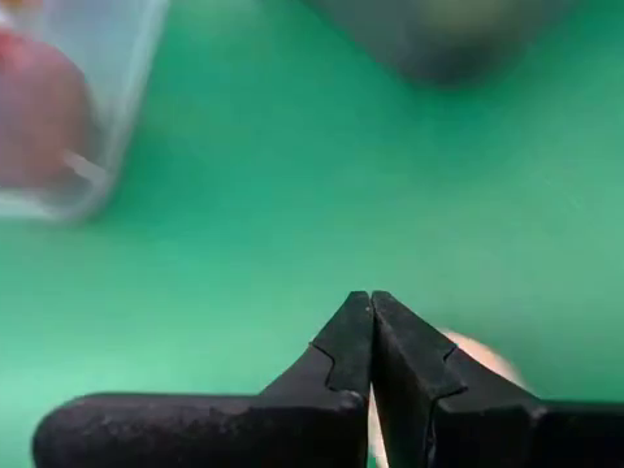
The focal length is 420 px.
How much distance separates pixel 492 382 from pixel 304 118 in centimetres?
13.4

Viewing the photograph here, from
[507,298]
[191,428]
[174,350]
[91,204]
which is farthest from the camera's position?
[91,204]

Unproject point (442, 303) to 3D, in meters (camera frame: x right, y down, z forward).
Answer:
(0.043, 0.023, 0.136)

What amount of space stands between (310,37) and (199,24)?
0.200 ft

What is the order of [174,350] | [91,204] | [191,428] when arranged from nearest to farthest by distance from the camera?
[191,428] < [174,350] < [91,204]

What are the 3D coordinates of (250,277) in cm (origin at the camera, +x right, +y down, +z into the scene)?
(-2.3, 1.6, 15.8)

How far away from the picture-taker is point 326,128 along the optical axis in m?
0.168

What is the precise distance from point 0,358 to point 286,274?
5.20 inches

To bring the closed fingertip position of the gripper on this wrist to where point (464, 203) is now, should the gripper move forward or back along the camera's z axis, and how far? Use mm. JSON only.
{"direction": "forward", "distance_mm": 34}

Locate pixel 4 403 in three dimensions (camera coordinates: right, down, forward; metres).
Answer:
(-0.126, 0.070, 0.172)

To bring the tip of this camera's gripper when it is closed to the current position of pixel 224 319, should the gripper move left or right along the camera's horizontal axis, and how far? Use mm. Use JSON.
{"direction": "left", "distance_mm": 44}

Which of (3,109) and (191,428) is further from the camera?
(3,109)

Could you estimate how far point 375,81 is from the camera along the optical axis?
0.169 meters

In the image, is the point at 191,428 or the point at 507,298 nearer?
the point at 191,428

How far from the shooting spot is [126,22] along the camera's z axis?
202 millimetres

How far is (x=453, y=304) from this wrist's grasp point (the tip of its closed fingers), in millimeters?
43

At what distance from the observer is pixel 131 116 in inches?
7.84

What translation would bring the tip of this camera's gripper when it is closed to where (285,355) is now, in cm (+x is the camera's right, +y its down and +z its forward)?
(-2.1, 2.2, 3.6)

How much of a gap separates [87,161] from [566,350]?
0.635 ft

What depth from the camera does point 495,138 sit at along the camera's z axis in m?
0.148

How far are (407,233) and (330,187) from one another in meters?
0.034

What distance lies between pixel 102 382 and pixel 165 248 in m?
0.057

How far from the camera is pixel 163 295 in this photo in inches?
6.54

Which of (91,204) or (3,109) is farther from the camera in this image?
(91,204)

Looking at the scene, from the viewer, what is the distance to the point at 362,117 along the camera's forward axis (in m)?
0.165

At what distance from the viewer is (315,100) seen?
0.571ft

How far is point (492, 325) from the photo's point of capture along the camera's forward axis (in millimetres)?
130
